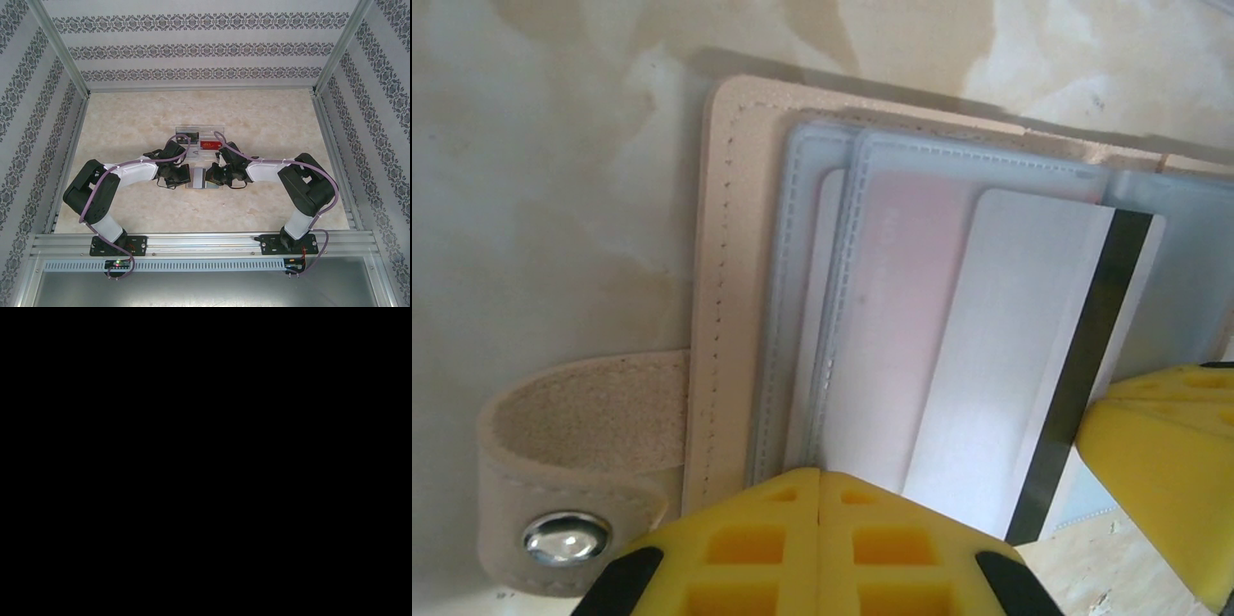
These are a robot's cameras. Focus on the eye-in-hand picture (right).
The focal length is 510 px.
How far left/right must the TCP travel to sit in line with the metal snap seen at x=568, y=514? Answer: 0.032 m left.
